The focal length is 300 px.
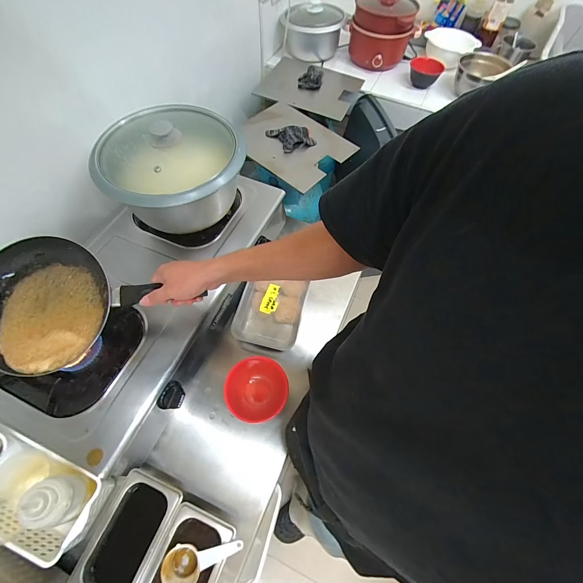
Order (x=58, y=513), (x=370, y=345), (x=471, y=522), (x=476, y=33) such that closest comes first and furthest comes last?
(x=471, y=522)
(x=370, y=345)
(x=58, y=513)
(x=476, y=33)

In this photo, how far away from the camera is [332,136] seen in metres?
0.919

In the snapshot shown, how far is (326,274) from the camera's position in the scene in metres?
0.475

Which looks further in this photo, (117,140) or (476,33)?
(476,33)

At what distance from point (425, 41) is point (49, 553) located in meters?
1.889

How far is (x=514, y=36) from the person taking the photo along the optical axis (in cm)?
113.3

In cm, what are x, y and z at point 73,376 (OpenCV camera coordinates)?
(-39.7, 15.5, 53.8)

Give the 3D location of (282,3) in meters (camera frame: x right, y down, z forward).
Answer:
(-0.036, -1.138, 1.170)

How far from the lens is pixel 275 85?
4.128 feet

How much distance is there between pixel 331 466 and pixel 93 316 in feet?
1.489

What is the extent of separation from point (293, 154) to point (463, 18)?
107.3 centimetres

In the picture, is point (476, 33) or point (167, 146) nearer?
point (167, 146)

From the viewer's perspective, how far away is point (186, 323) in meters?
0.630

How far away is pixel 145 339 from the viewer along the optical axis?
58.8 centimetres

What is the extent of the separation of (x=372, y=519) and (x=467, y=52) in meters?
1.521

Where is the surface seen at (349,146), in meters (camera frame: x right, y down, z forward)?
(0.176, -0.440, 0.896)

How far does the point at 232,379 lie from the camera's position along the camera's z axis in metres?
0.592

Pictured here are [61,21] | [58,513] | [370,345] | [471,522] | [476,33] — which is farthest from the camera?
[476,33]

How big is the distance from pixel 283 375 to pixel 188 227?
0.367 m

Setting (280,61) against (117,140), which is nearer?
(117,140)

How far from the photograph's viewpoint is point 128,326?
1.933 ft

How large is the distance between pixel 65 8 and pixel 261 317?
1294 mm

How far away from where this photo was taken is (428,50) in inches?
44.34
